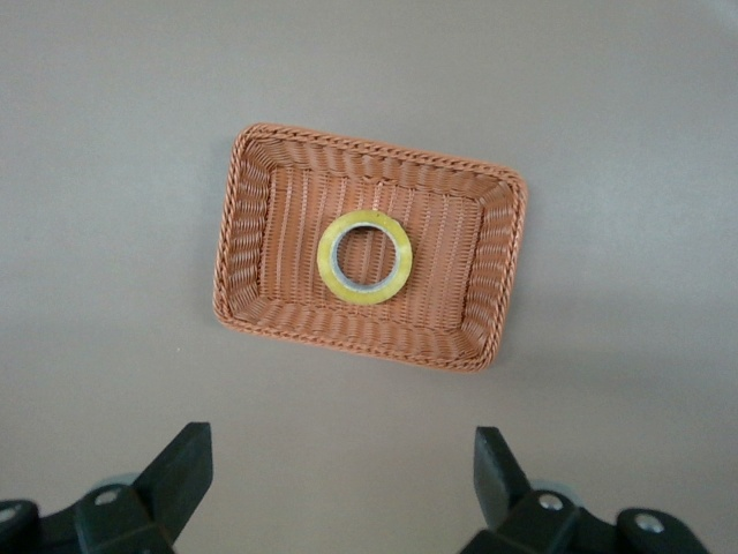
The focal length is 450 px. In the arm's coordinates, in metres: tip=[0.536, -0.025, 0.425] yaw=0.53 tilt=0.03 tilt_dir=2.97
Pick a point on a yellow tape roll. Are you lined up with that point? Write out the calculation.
Yellow tape roll: pixel (354, 293)
Spot straight below the gripper: (372, 307)
Offset right in the image ≈ -0.020 m
Offset up in the image ≈ 0.022 m
Image right, in the arm's axes = (cos(yaw), sin(yaw)) = (cos(0.53), sin(0.53)) = (0.863, 0.506)
Image up, in the arm's axes = (-sin(yaw), cos(yaw)) = (-0.506, 0.863)
Move = offset right * image right + offset up * image up = -0.020 * (0.863, 0.506) + 0.022 * (-0.506, 0.863) = (-0.028, 0.009) m
New position = tip + move = (0.536, -0.025) + (-0.028, 0.009) = (0.508, -0.016) m
Length of the move = sqrt((-0.028)^2 + 0.009^2) = 0.029 m
Lined up (within 0.02 m)? 0.029 >= 0.02, so no
